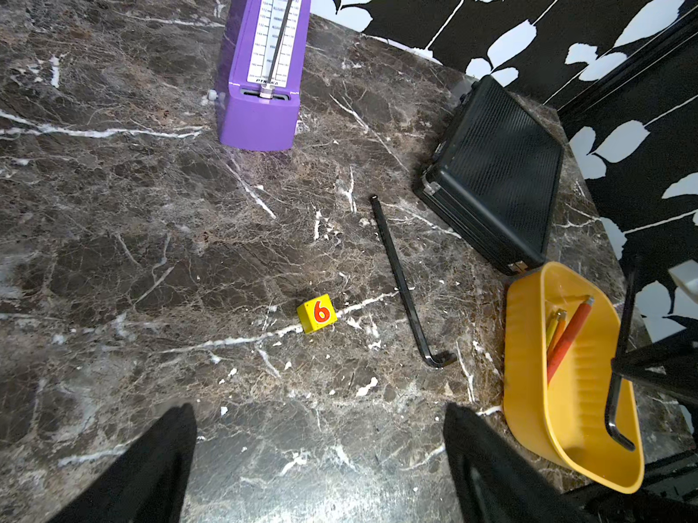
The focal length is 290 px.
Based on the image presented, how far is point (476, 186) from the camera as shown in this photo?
0.42m

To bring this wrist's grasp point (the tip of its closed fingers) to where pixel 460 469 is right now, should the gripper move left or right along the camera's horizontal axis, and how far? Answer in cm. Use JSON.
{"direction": "right", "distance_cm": 4.2}

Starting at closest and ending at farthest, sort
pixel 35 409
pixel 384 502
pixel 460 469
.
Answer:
pixel 460 469, pixel 35 409, pixel 384 502

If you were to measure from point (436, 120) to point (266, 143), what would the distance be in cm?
33.1

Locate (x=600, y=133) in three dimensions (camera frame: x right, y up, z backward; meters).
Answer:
(0.575, 0.279, -0.720)

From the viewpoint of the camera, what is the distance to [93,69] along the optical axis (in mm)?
292

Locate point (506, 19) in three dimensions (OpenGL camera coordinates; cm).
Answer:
(28.8, 42.0, -55.7)

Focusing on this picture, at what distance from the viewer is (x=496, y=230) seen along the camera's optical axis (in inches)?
16.82

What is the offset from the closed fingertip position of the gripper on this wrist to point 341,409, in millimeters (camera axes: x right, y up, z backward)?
(-1, -91, -205)

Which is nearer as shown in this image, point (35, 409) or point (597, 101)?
point (35, 409)

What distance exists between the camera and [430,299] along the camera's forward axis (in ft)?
1.31

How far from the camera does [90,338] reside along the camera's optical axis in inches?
8.89

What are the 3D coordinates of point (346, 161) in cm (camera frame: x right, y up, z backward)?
(-0.5, 13.1, -40.7)

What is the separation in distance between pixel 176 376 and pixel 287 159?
257mm

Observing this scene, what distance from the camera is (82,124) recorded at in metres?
0.27

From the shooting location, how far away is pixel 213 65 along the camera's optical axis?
1.191 feet

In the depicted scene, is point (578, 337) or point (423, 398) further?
point (578, 337)

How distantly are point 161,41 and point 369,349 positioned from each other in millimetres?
433

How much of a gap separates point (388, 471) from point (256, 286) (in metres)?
0.22

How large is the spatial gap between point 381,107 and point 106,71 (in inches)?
14.53

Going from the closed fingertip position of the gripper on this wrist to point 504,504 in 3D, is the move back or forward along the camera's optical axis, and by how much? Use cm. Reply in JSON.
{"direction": "back", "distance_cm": 2.1}

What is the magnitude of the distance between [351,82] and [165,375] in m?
0.46

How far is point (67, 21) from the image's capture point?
11.60 inches

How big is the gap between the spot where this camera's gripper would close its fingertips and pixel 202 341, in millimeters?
210

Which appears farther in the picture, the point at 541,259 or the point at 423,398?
the point at 541,259

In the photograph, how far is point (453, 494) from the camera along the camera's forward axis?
0.33 m

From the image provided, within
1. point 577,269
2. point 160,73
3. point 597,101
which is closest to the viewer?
point 160,73
